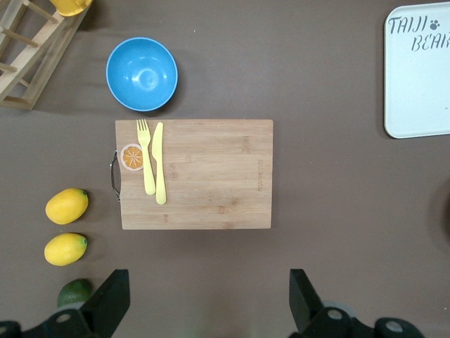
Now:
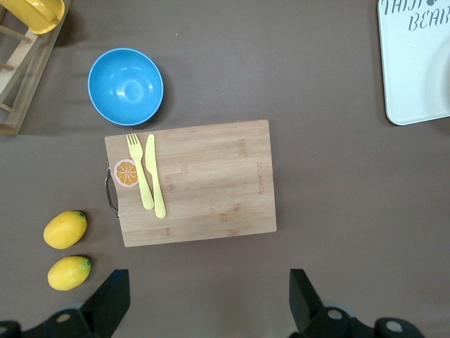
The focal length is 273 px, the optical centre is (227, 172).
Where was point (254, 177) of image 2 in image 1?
[254, 173]
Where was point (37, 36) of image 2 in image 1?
[64, 18]
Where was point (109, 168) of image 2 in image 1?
[116, 151]
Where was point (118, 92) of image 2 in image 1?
[133, 79]
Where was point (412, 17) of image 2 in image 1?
[415, 38]
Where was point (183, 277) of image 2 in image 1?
[175, 264]
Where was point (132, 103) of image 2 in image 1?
[145, 91]
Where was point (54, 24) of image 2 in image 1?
[81, 8]
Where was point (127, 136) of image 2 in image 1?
[137, 121]
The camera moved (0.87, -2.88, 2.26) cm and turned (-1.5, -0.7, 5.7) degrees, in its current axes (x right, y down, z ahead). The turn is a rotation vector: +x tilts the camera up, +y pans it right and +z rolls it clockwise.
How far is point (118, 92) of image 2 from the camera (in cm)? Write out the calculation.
In image 1: (133, 79)
Lens distortion: small
Without the rotation = (133, 79) rotated by (1.5, 0.7, -5.7) degrees = (127, 81)
Shift in y = 81 - 92 = -11 px
Pixels from centre = 81 - 172 = -91 px
Depth = (focal length × move down - pixels from centre × move ahead) / shift = (273 × (-2.88) - (-91) × 2.26) / (-11) = (-786.24 - (-205.66)) / (-11) = -580.58 / (-11) = 52.8 cm
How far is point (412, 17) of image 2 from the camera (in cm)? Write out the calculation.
In image 1: (415, 38)
Lens distortion: small
Without the rotation = (415, 38) rotated by (1.5, 0.7, -5.7) degrees = (408, 9)
Shift in y = 9 - 17 = -8 px, too small to triangulate
Depth by eye ≈ 52.5 cm
